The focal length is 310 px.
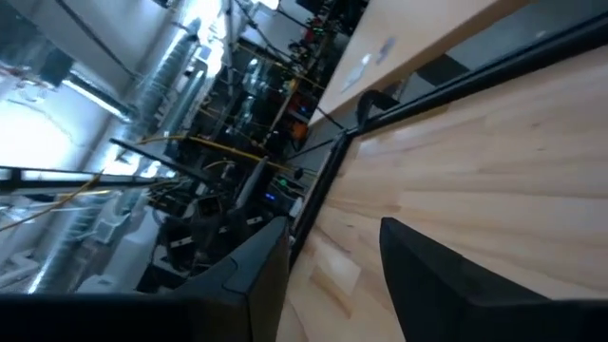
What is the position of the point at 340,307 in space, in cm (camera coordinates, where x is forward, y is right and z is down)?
(44.2, 5.0, 19.3)

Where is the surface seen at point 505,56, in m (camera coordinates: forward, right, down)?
(0.333, 0.218, -0.127)

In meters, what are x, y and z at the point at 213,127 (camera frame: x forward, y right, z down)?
(4.862, -1.461, -0.712)

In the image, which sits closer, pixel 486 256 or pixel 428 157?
pixel 486 256

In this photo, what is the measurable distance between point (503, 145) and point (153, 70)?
4398 mm

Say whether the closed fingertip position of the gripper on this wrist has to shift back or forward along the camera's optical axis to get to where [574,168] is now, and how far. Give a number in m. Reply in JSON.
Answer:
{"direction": "forward", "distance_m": 0.114}

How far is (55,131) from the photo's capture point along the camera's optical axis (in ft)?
10.01

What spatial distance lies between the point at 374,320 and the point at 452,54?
40.5 centimetres

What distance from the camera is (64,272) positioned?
3839 mm

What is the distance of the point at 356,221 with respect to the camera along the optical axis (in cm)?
52.8

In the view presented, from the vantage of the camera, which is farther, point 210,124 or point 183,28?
point 210,124

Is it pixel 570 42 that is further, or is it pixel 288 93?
pixel 288 93

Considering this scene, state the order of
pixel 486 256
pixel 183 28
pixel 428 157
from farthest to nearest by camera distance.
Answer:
pixel 183 28 → pixel 428 157 → pixel 486 256

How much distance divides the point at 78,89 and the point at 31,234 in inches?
65.29

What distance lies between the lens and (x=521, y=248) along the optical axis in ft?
0.76

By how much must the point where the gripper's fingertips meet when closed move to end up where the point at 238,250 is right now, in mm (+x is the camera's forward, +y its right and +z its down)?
(-33, -27, 1)

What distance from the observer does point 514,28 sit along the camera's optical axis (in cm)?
36.4

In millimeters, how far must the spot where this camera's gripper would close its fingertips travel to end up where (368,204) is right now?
424

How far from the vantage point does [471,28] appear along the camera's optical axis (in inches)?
15.94

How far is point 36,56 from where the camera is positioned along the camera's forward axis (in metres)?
2.13

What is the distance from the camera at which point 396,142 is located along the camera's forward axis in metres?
0.53

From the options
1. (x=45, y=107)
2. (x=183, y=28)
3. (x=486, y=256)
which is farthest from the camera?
(x=183, y=28)

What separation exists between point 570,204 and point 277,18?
17.351ft

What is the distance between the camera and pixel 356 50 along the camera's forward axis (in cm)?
111.8

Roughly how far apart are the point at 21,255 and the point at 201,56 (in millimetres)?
3290

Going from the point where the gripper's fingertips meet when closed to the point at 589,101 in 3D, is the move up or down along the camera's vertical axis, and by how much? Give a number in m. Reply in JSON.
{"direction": "up", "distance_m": 0.074}

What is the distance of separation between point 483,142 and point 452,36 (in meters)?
0.20
